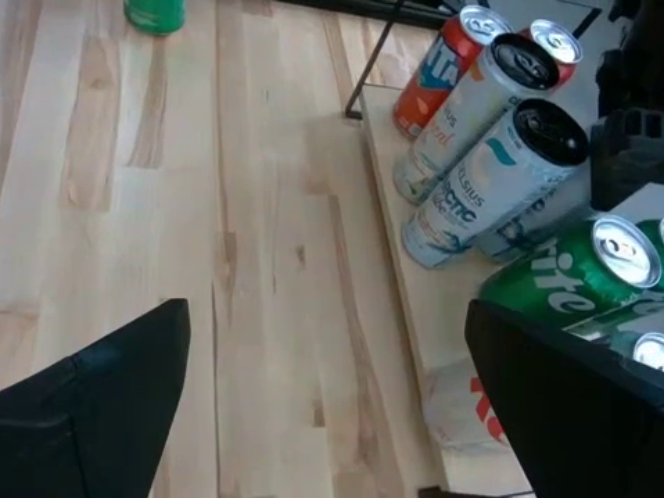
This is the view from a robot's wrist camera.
[request] Which direction on screen, down or up, brings the green Sprite can at pixel x=588, y=271 to the black-topped can at pixel x=512, y=75?
(A) up
(B) down
[reply] (A)
[request] Please state whether the green Sprite can at pixel x=588, y=271 is down or up from the red soda can at pixel x=545, y=32 in the image frame.
(A) down
(B) up
[reply] (A)
[request] With the gripper not moving, is it right or left that the black-topped can at pixel x=512, y=75 must go in the image to align with it?
(A) left
(B) right
[reply] (A)
